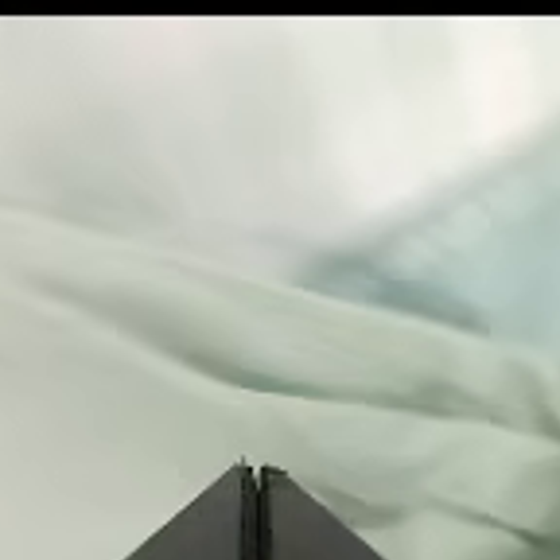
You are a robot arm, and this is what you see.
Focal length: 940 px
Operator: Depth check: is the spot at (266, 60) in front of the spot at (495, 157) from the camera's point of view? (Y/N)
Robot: Y
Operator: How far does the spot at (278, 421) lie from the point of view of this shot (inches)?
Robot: 15.0
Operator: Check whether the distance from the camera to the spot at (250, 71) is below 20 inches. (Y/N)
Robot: Y
